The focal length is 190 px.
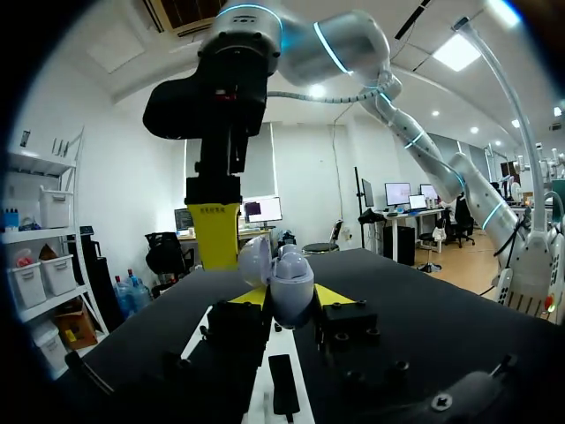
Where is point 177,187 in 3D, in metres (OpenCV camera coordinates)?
(-1.926, -0.470, 2.693)

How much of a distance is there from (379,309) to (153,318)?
0.432 metres

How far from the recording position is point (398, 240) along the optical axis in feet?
7.196

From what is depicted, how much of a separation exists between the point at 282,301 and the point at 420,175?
4007 millimetres

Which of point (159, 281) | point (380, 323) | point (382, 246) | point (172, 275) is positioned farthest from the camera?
point (382, 246)

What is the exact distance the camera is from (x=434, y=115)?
2.186 meters

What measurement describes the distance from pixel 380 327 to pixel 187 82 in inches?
14.34

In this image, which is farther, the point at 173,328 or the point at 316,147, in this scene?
the point at 316,147

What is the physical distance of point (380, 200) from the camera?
112.79 inches

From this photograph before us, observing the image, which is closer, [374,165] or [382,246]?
[382,246]

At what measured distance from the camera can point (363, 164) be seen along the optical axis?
2.843m

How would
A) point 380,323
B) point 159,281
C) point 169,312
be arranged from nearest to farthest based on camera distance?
point 380,323 → point 169,312 → point 159,281

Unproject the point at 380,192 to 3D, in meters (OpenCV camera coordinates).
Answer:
(1.495, -0.395, 2.869)

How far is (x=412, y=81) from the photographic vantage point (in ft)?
4.939

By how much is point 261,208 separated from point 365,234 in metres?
1.689

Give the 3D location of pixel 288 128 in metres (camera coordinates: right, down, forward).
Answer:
(-0.050, -1.455, 2.876)

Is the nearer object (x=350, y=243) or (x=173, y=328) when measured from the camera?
(x=173, y=328)

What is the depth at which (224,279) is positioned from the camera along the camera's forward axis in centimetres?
51.1

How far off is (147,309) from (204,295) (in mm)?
154

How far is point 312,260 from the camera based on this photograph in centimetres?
64.4

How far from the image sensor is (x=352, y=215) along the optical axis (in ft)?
9.659

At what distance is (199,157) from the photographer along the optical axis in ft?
8.996

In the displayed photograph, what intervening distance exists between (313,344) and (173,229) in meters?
3.167
